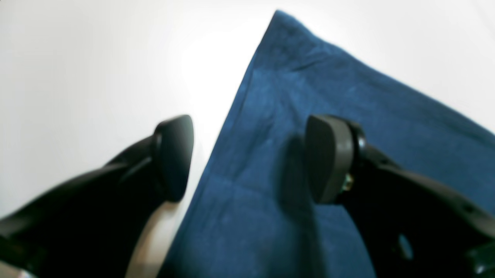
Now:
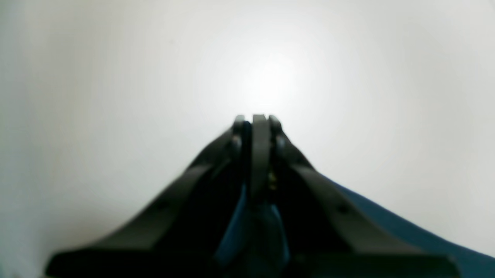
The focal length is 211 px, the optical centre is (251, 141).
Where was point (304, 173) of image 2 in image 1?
on the gripper
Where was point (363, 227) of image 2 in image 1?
on the gripper
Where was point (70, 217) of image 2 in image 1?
out of view
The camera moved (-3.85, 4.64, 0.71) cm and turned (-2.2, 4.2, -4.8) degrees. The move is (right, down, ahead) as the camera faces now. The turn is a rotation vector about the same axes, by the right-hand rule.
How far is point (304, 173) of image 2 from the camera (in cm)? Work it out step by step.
Same point in image 1: it moves with the camera, so can't triangulate
Depth ≈ 8.0 cm
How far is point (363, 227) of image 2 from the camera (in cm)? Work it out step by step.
Same point in image 1: it moves with the camera, so can't triangulate
Depth ≈ 5.7 cm
